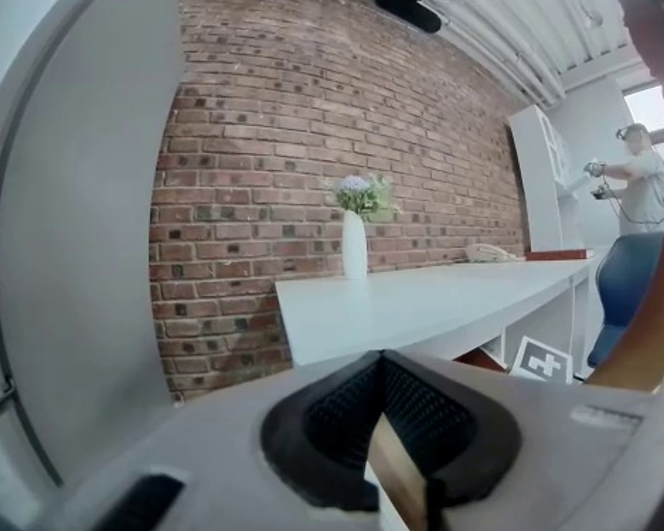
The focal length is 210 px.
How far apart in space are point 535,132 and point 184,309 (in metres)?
2.653

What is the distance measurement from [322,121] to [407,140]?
459mm

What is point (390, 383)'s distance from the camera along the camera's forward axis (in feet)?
0.316

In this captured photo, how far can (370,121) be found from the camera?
2.901 feet

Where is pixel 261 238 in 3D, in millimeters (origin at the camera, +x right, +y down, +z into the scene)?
(-253, -93, 756)

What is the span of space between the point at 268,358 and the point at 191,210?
584mm

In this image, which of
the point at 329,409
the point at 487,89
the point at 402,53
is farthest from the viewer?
the point at 487,89

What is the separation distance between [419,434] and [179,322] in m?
0.830

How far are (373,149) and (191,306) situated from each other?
96.8 centimetres

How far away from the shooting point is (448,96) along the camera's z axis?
3.530 feet

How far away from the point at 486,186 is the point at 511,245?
20.91 inches

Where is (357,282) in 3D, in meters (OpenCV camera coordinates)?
(0.071, 0.049, 0.601)

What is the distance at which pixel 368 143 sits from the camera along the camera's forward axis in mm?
883

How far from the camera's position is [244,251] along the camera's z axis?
2.421 feet

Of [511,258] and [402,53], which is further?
[402,53]

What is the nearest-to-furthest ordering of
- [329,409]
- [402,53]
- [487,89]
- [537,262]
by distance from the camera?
[329,409] < [537,262] < [402,53] < [487,89]

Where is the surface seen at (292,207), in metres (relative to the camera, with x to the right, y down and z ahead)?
(-0.151, -0.215, 0.786)

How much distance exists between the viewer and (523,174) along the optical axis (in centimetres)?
134.5

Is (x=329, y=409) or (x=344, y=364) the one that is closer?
(x=329, y=409)

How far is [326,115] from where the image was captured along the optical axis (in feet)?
2.676

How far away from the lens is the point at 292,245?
78.9 cm

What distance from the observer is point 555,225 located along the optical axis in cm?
119.0

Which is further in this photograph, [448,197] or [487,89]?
[487,89]
